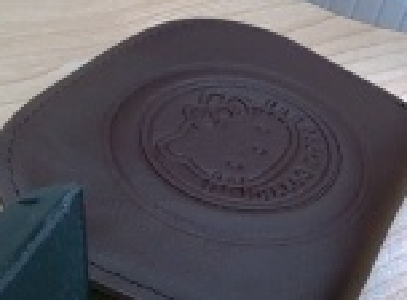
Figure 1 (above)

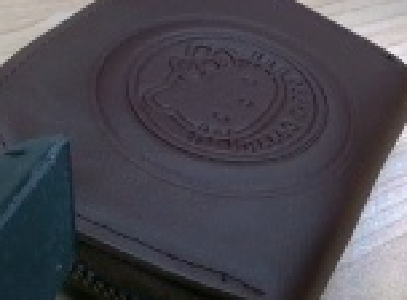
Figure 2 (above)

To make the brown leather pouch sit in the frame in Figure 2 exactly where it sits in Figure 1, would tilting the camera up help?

Yes

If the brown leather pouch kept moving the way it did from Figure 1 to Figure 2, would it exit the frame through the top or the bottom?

The top

